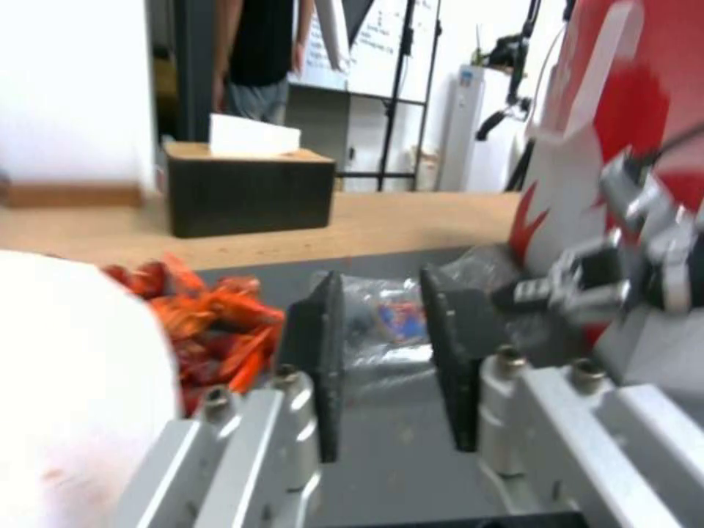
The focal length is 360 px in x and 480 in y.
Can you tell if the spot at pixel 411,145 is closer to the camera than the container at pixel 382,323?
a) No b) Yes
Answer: a)
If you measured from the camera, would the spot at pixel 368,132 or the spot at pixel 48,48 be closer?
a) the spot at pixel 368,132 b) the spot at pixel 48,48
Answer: b)
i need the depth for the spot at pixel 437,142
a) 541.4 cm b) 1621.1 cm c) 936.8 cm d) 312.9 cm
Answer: d)
